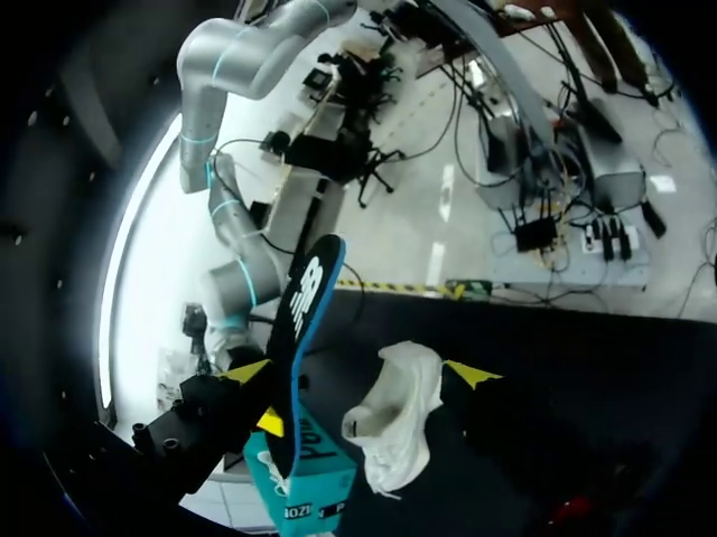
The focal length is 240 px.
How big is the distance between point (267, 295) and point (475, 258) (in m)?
1.092

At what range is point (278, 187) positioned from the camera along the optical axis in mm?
2460

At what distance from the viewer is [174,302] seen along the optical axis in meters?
2.262

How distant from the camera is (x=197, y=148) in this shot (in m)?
0.373

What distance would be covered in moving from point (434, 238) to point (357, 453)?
130.1 cm

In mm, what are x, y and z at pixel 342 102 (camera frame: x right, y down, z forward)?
(-260, -2629, 2909)

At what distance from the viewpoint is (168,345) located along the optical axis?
218.6 centimetres

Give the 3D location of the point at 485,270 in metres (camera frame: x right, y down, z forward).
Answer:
(0.644, -0.023, 1.088)

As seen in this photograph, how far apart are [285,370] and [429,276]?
132.2 centimetres

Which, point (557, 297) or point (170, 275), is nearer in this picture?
point (557, 297)

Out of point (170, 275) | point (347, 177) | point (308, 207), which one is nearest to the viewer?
point (347, 177)

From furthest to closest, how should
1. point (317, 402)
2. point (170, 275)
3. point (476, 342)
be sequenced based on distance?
1. point (170, 275)
2. point (317, 402)
3. point (476, 342)

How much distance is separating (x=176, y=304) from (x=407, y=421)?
10.133 feet

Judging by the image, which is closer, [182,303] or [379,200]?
[379,200]

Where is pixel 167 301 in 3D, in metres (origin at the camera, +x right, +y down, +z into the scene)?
(-2.377, 0.334, 2.212)

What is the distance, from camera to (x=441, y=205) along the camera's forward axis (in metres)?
1.463

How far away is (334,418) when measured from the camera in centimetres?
51.2

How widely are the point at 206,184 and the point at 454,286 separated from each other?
1.210 metres

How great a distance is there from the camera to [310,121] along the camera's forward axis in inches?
107.26

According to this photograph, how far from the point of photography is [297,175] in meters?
2.913

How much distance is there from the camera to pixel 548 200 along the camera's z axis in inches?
29.11

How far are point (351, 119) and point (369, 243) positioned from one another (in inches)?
87.33

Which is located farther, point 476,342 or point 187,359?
point 187,359
